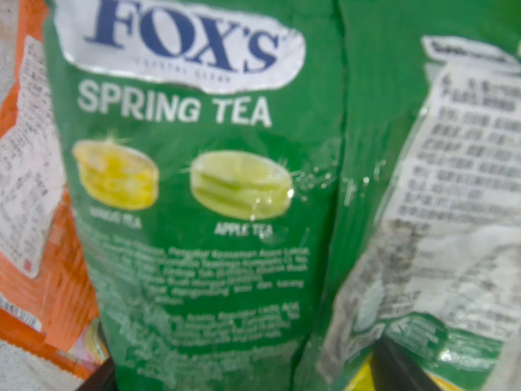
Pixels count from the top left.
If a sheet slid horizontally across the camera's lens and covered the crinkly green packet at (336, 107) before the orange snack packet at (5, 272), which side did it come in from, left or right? right
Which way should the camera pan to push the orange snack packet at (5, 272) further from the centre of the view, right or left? right
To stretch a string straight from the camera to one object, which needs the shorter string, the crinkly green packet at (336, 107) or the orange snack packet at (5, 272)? the crinkly green packet
